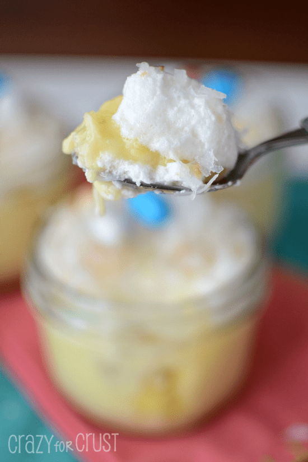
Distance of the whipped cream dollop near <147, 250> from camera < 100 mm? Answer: no
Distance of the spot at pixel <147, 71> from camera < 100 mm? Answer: no
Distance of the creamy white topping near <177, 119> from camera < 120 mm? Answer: no
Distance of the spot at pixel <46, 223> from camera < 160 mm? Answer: no
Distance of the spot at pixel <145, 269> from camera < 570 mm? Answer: yes
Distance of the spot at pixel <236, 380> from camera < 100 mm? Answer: no
